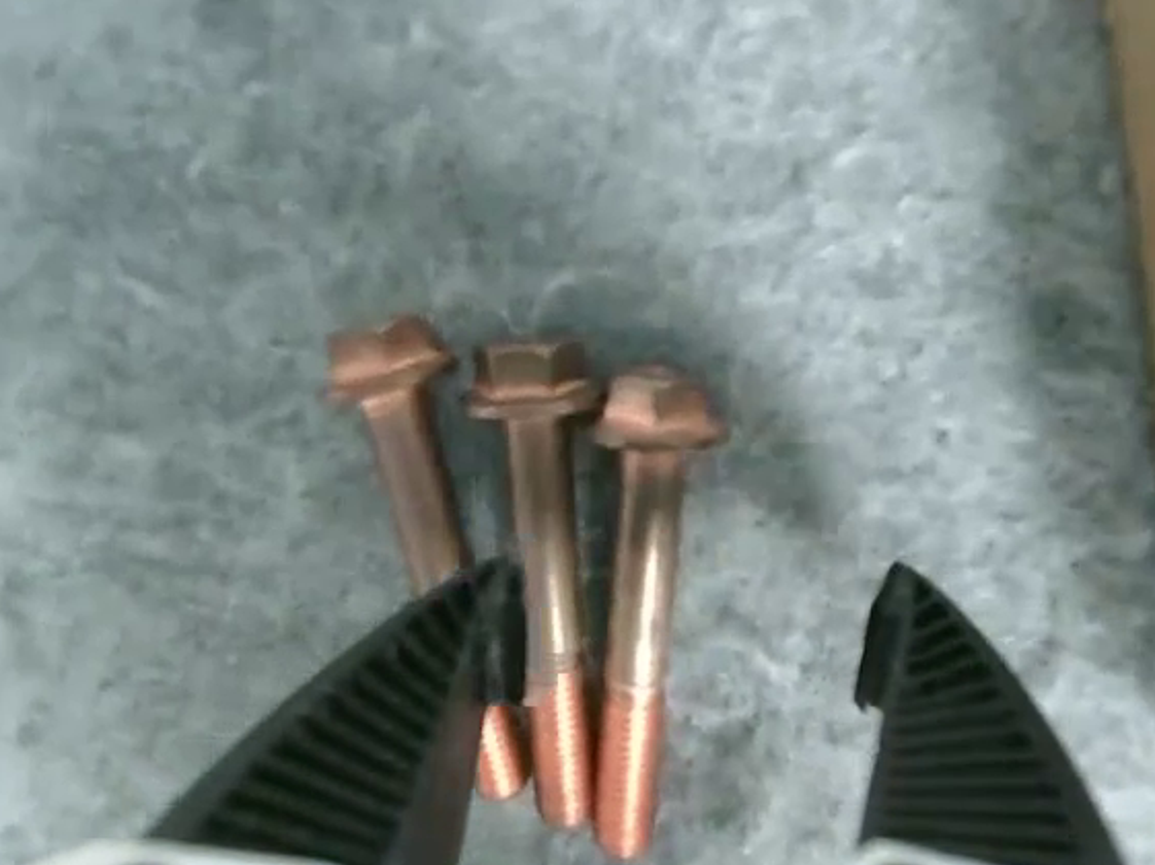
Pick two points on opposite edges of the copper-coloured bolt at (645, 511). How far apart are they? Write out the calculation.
Physical size ≈ 6.2 cm
Endpoints: (599, 770), (671, 371)
Size in the image = √((671 − 599)² + (770 − 371)²) = 405 px
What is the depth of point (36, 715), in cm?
15.8
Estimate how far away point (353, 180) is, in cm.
14.0
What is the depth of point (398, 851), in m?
0.078
